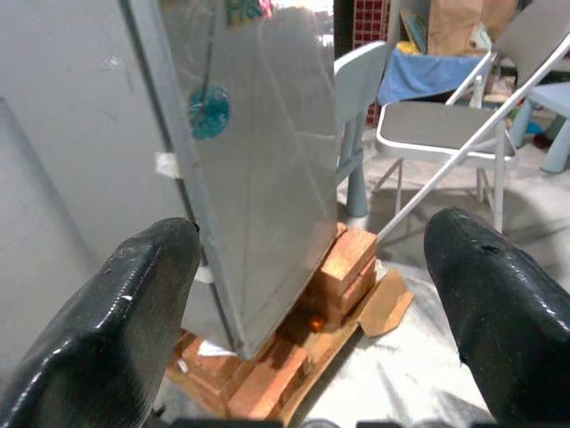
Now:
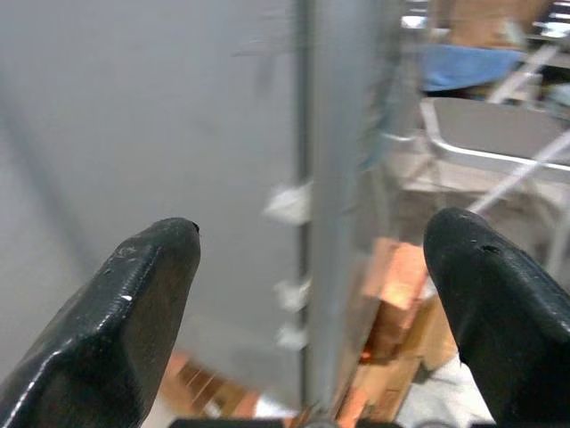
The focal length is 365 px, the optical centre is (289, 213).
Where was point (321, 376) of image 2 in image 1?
[234, 313]
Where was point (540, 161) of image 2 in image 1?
[463, 150]
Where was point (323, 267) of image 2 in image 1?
[200, 213]
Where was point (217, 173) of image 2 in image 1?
[127, 149]
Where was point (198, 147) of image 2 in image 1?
[113, 132]
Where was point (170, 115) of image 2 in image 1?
[95, 112]
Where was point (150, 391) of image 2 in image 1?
on the gripper
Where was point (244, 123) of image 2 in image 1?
[130, 113]
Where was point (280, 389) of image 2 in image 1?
[213, 330]
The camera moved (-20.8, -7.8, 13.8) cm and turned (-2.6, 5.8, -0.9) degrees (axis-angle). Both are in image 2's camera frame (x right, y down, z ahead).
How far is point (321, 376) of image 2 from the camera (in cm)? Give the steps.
Match in image 1: (234, 313)
Lens distortion: small
With the camera's turn undone = (234, 313) rotated by (2.6, -5.8, 0.9) degrees = (195, 296)
Disparity in x = 195 - 321 = -126 px
Pixels from centre = 195 - 289 = -94 px
Depth = (focal length * move right - pixels from centre * move ahead) / disparity = (365 * (-20.8) - (-94) * 13.8) / (-126) = (-7592 - (-1297.2)) / (-126) = -6294.8 / (-126) = 50.0 cm
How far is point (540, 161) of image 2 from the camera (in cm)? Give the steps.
Match in image 1: (463, 150)
Lens distortion: small
With the camera's turn undone = (463, 150) rotated by (2.6, -5.8, 0.9) degrees = (422, 138)
Disparity in x = 422 - 540 = -118 px
Pixels from centre = 422 - 289 = 133 px
Depth = (focal length * move right - pixels from centre * move ahead) / disparity = (365 * (-20.8) - 133 * 13.8) / (-118) = (-7592 - 1835.4) / (-118) = -9427.4 / (-118) = 79.9 cm
